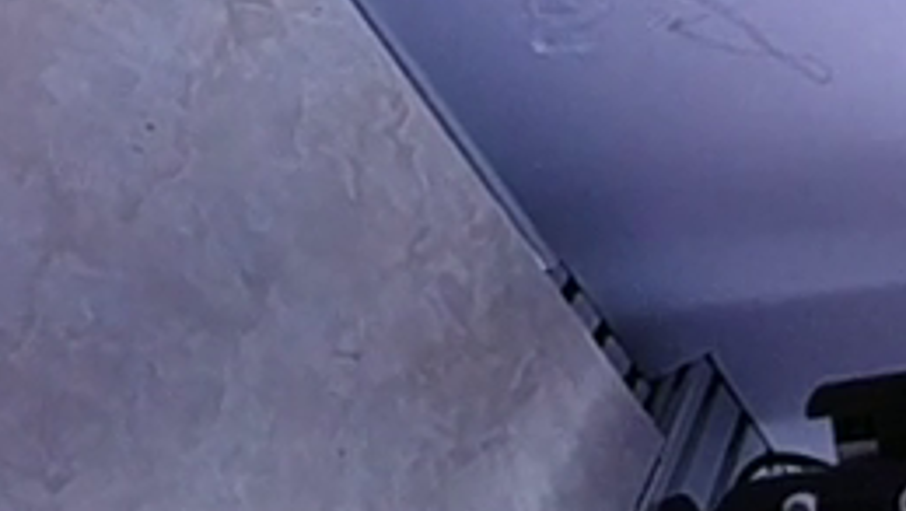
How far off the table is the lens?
The camera is at 305 mm.
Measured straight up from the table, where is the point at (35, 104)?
It's 0 mm up.
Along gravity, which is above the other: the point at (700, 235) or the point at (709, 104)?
It's the point at (709, 104).
